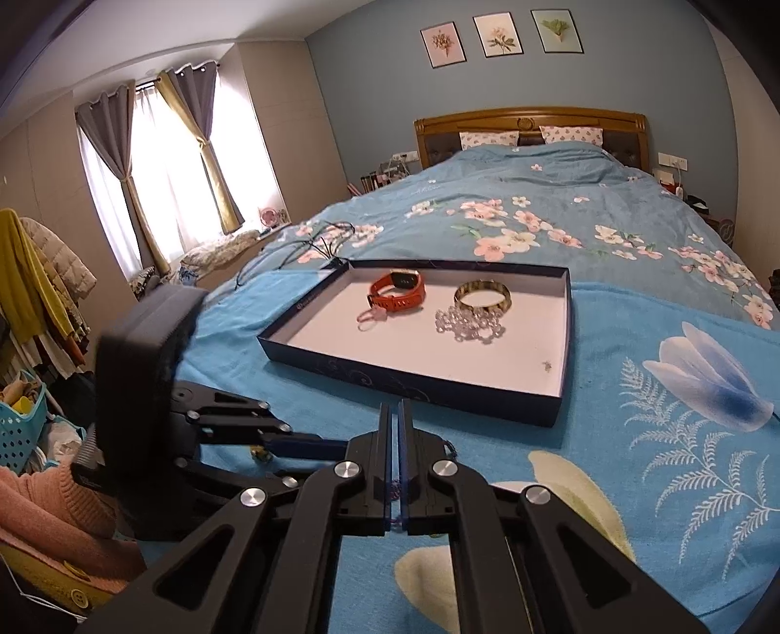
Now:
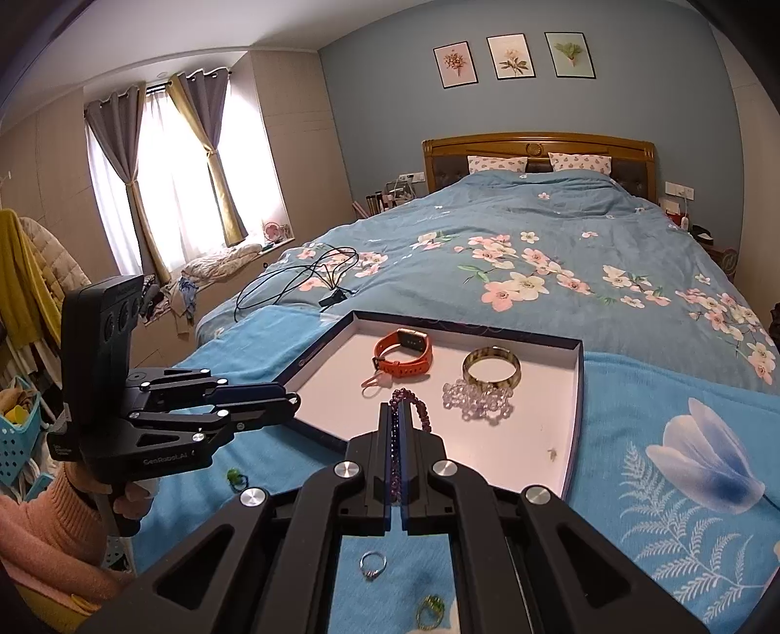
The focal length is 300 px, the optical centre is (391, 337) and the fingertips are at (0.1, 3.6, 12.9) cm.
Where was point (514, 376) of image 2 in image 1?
[504, 302]
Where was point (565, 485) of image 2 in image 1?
[563, 393]
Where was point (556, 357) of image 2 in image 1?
[545, 287]
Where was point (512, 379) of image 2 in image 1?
[503, 304]
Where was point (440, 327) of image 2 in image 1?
[432, 266]
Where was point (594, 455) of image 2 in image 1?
[590, 368]
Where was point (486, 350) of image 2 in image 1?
[477, 284]
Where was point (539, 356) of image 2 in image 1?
[528, 286]
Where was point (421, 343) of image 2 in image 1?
[414, 281]
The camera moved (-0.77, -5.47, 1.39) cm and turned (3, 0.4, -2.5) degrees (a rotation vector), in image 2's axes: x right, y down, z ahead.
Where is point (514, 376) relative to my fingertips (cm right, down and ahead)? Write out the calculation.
Same point in image 1: (504, 302)
Lens distortion: too large to triangulate
Depth by eye ≈ 28.0 cm
Right of the camera ≈ 12.2 cm
Down from the camera ≈ 3.9 cm
Offset = (right, down, depth) − fingertips = (12.2, 3.9, 28.0) − (0.1, 3.6, 12.9) = (12.1, 0.3, 15.1) cm
Between the fingers? no
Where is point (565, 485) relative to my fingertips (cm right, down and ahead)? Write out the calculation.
Same point in image 1: (563, 393)
Lens distortion: too large to triangulate
Depth by eye ≈ 16.2 cm
Right of the camera ≈ 11.9 cm
Down from the camera ≈ 10.1 cm
Offset = (right, down, depth) − fingertips = (11.9, 10.1, 16.2) − (0.1, 3.6, 12.9) = (11.8, 6.5, 3.3) cm
Between the fingers? no
